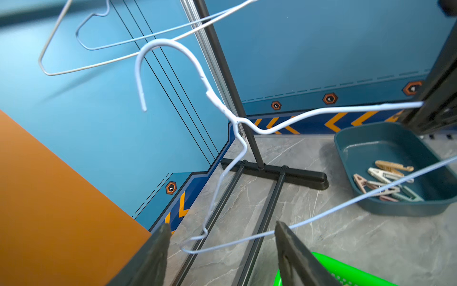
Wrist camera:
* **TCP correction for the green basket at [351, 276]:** 7.7 inches right; 7.7 inches down
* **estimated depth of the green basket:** 9.6 inches
